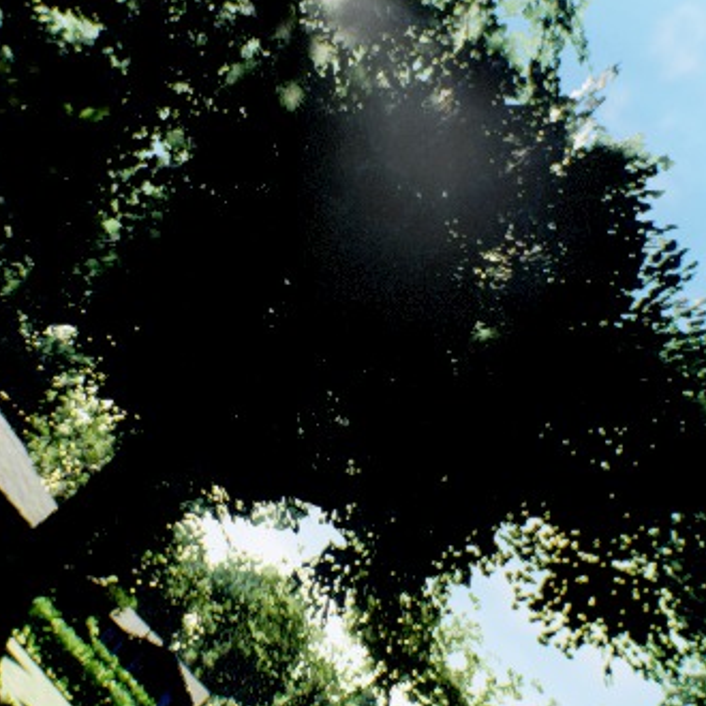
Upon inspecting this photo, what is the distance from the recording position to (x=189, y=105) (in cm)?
1875

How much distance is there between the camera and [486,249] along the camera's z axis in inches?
841

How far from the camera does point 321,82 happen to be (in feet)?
69.0

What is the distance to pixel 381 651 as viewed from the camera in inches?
1823

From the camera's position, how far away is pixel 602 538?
2321cm

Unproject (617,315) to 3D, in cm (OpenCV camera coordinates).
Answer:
(814, -128, 2204)

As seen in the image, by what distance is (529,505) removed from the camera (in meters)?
24.5

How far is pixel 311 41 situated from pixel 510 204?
18.5 meters

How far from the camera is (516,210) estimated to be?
22844mm

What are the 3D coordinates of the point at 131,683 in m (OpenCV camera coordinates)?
(-17.67, 25.85, 54.99)

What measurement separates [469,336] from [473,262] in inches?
114

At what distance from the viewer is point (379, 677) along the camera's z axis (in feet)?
145

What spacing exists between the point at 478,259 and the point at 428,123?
449cm

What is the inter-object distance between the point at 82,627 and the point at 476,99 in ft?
147

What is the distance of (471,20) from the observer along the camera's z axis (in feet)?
76.5

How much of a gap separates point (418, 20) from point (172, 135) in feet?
52.7

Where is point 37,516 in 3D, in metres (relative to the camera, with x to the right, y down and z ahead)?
(-13.88, 7.06, 29.56)

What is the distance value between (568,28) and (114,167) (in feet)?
52.3
